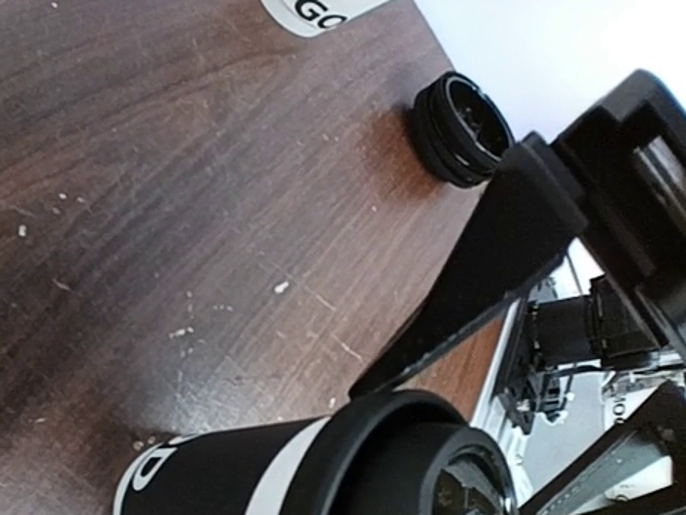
**Along the viewing direction, how far away is the spot at (x=42, y=113)?**
about 16.8 cm

**From this vantage point, how far off is the spot at (x=216, y=88)?**
about 24.2 cm

**does the camera sit more than 16 cm from the spot at (x=282, y=210)**
yep

**Does the spot at (x=621, y=336) appear deeper in the image than the spot at (x=401, y=454)?**
yep

**Estimate the distance from the camera to the spot at (x=397, y=159).**
about 35.5 cm

**Quick check: how far is the spot at (x=397, y=159) from the spot at (x=621, y=336)?**
about 23.4 cm

